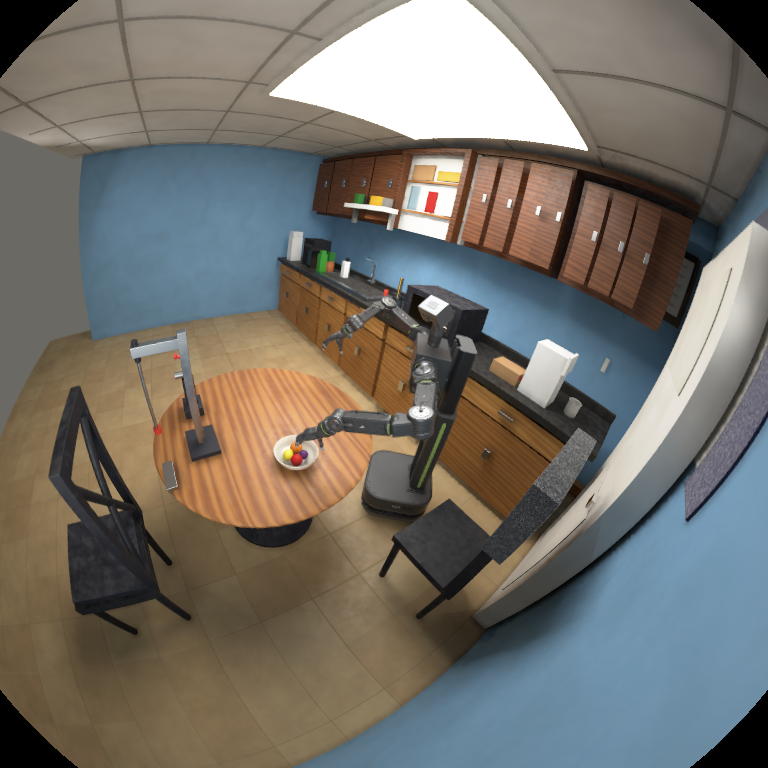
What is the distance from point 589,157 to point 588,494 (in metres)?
2.19

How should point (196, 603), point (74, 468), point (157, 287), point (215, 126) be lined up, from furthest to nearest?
point (157, 287) → point (215, 126) → point (74, 468) → point (196, 603)

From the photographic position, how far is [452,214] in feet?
7.09

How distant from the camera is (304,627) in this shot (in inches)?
44.56

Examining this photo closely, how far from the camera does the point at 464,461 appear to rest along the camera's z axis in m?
2.14

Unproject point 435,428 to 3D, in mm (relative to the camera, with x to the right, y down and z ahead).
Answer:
(270, 234, 1527)

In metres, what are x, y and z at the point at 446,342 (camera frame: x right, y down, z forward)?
(0.319, -0.212, 1.479)

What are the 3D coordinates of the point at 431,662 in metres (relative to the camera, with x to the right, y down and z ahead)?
(0.250, 1.463, 1.051)

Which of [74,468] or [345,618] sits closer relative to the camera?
[345,618]

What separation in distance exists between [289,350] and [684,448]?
371.6 centimetres

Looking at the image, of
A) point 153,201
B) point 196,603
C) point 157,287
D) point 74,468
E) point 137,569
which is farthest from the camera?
point 157,287

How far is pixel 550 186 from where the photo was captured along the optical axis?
1.51 meters

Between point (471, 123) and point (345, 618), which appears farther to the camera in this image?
point (471, 123)

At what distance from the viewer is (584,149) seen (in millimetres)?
1158

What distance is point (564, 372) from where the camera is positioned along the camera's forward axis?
1.48m

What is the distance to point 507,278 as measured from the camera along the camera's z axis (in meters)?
2.49

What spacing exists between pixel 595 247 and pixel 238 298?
4.58 m

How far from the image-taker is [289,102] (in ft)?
4.86

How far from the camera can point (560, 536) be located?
110.1 cm

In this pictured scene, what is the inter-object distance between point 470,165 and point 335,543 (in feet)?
9.76

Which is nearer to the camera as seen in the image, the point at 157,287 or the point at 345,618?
the point at 345,618

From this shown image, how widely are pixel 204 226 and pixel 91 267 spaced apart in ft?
5.79

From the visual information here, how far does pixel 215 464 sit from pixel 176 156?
407.2 centimetres
